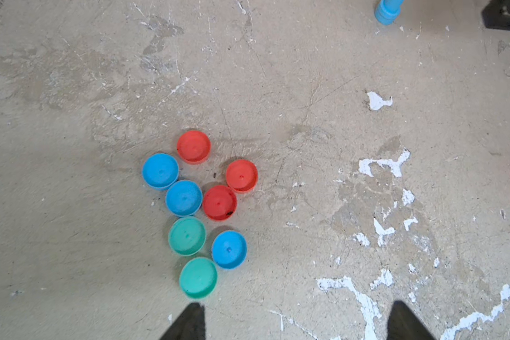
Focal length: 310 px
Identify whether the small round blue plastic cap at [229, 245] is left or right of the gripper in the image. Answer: Left.
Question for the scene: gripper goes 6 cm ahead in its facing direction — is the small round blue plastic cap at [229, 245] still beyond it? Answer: Yes.
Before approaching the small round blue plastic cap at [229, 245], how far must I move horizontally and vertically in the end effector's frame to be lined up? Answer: 5.3 cm left, 7.9 cm down.
